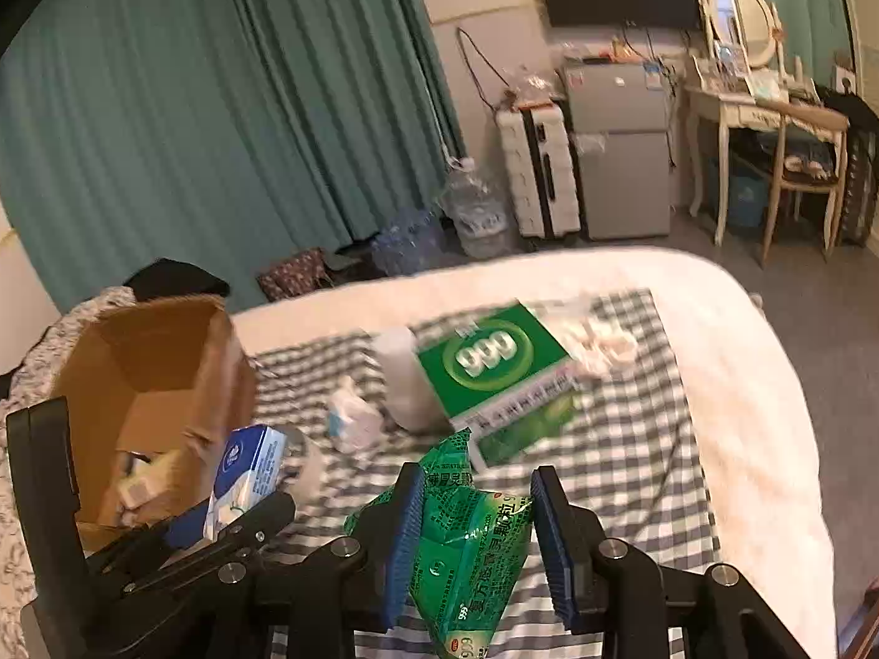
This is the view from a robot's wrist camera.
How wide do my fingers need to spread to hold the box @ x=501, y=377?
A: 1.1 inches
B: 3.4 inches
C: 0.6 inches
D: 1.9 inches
B
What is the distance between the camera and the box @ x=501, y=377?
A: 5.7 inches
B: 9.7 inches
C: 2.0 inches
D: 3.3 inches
B
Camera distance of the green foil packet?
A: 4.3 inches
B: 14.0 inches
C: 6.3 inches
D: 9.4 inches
A
